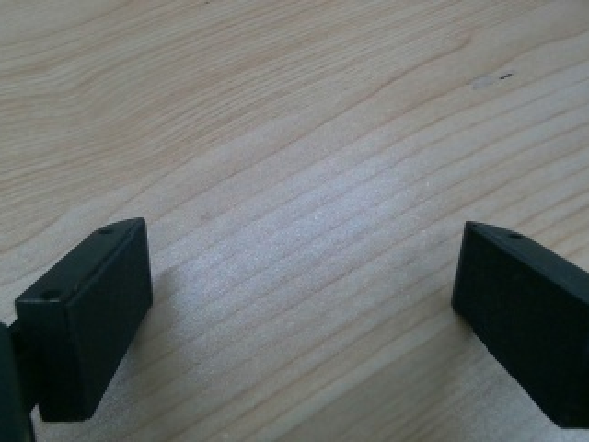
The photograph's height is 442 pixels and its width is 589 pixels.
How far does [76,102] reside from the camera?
130 mm

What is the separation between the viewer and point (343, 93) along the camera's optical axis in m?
0.139

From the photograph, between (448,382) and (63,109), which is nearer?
(448,382)

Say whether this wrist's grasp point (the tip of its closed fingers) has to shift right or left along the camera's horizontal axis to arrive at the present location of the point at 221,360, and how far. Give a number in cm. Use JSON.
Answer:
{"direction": "left", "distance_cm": 1.8}

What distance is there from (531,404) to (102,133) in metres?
0.139

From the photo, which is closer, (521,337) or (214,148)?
(521,337)

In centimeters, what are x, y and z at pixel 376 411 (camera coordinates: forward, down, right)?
(9.3, 4.4, 1.9)

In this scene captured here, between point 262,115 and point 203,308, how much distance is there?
2.63 inches

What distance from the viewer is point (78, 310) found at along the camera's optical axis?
0.199 ft

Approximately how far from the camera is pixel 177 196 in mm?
116

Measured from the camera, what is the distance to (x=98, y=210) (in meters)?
0.111

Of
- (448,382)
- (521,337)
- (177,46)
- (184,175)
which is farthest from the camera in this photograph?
(177,46)

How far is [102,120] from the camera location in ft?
0.416

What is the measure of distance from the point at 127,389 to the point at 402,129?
110 mm

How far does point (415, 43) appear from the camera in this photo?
0.154m

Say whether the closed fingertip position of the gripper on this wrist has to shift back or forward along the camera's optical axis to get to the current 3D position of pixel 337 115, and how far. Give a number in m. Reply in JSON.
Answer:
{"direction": "forward", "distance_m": 0.020}

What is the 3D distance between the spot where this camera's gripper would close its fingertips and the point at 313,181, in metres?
0.021

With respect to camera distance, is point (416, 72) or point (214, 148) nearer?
point (214, 148)

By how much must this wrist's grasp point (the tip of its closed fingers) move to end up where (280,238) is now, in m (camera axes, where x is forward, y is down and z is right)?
(-0.002, -0.003, -0.005)

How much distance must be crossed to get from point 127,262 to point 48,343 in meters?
0.022

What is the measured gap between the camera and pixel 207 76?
13.9 cm

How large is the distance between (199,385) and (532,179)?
113mm

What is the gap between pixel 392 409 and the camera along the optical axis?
93 millimetres

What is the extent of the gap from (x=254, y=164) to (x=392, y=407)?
0.076m

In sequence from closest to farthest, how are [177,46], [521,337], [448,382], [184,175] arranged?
1. [521,337]
2. [448,382]
3. [184,175]
4. [177,46]

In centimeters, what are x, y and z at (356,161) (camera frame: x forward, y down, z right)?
(12.6, -1.9, 1.9)

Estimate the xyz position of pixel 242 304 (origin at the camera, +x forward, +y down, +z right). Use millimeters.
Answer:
(102, 22, -14)
